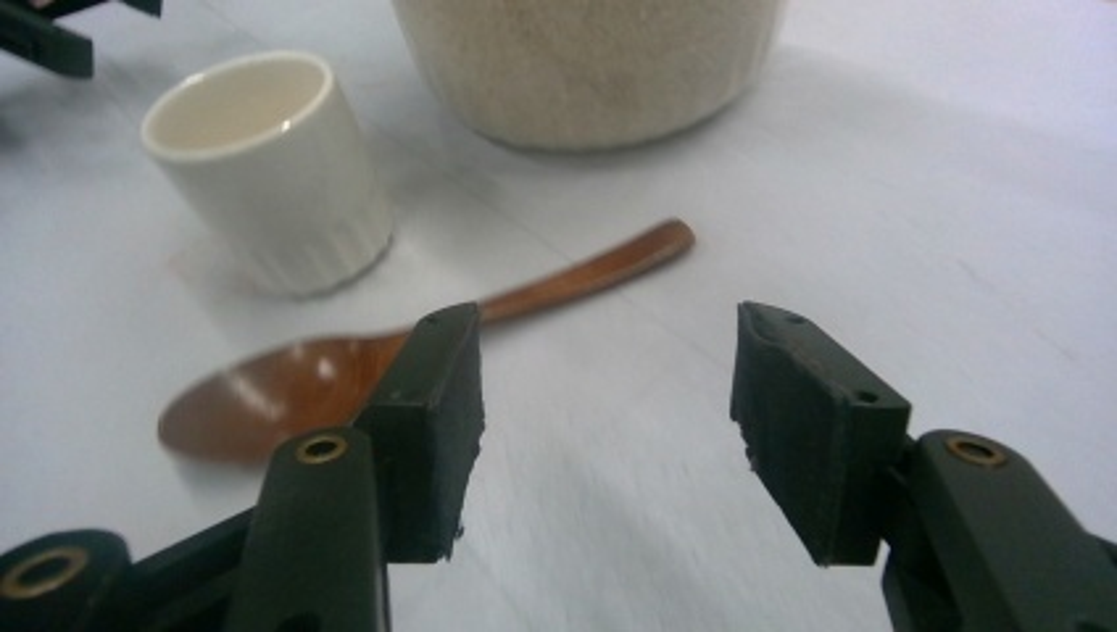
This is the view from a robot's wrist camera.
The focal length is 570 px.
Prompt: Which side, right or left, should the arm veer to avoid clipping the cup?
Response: right

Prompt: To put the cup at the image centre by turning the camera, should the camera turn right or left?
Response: left

